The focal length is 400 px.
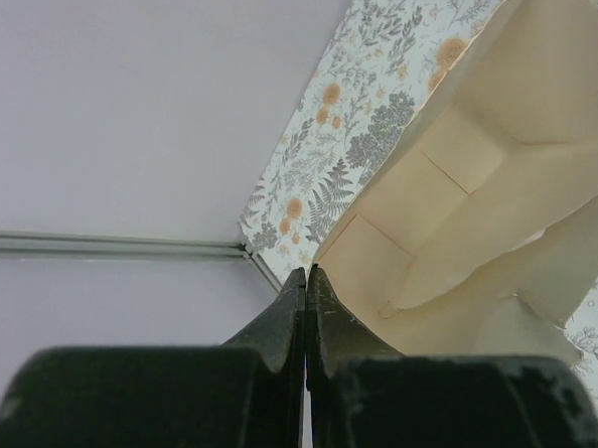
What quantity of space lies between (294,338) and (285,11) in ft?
2.179

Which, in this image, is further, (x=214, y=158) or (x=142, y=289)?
(x=214, y=158)

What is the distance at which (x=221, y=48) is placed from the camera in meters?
0.617

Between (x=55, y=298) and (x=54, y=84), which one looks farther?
(x=55, y=298)

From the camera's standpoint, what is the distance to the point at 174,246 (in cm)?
77.7

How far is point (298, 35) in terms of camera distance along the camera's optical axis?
2.214 ft

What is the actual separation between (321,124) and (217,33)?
0.736 ft

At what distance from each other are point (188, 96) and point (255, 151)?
179mm

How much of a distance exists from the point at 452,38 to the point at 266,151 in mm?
391

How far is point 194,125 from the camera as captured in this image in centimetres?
66.8

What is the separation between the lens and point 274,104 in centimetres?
73.3

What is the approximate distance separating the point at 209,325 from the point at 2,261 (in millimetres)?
316

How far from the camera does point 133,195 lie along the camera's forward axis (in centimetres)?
68.3

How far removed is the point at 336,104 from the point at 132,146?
1.131 ft

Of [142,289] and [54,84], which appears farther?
[142,289]

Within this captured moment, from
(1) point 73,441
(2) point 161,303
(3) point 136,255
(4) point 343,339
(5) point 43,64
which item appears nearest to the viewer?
(1) point 73,441

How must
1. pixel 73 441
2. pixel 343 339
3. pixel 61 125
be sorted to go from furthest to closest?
pixel 61 125 → pixel 343 339 → pixel 73 441

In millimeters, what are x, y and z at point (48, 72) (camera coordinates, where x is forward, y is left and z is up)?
(514, 321, 194)

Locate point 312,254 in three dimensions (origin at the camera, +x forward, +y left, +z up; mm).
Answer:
(700, -24, -54)

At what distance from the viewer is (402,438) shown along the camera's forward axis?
0.029m

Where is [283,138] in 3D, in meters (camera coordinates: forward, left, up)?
(0.779, 0.030, 0.168)

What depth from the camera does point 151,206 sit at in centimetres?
71.6

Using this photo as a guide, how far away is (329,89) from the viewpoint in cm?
70.1
